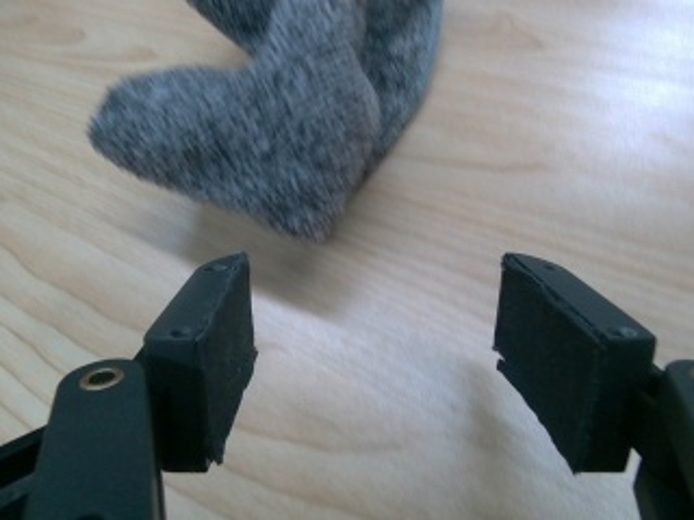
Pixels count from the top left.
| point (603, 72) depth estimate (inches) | 7.1 |
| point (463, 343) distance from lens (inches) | 5.4 |
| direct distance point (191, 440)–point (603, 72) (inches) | 7.6 |
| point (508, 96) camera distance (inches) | 7.1 |
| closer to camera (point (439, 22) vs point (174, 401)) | point (174, 401) |
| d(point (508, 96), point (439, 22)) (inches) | 1.9 |
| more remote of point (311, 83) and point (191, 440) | point (311, 83) |
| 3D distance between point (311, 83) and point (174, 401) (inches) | 3.4 |
